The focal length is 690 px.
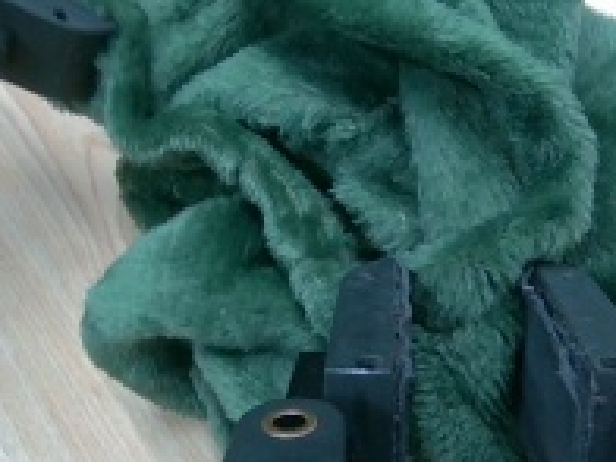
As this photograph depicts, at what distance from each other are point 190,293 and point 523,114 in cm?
6.8

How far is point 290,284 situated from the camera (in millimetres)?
125

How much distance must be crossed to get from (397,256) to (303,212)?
0.03m

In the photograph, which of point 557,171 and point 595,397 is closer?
point 595,397

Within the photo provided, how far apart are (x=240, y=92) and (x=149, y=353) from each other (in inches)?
2.20

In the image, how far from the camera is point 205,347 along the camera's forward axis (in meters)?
0.13

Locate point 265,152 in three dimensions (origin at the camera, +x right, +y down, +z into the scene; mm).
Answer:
(-7, -14, 129)

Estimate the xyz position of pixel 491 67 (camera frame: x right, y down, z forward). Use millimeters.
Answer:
(25, -22, 90)

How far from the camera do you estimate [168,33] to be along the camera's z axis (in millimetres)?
155

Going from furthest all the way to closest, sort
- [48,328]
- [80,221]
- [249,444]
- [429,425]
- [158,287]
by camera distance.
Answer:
[80,221] > [48,328] > [158,287] > [429,425] > [249,444]

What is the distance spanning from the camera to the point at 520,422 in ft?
0.29

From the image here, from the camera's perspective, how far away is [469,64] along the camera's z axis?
0.09m

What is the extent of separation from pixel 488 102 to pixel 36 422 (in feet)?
0.47

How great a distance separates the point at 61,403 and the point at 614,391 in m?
0.15

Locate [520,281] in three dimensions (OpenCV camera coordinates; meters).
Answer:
(0.029, 0.007, 0.090)

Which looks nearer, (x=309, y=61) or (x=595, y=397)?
(x=595, y=397)

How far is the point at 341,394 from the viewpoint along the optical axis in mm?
71

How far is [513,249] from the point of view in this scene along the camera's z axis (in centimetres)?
9.1

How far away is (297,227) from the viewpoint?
0.12 metres

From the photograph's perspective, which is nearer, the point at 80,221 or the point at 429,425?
the point at 429,425

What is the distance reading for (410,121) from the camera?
0.12 meters

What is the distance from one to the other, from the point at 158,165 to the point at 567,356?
0.10 meters

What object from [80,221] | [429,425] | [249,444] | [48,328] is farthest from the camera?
[80,221]
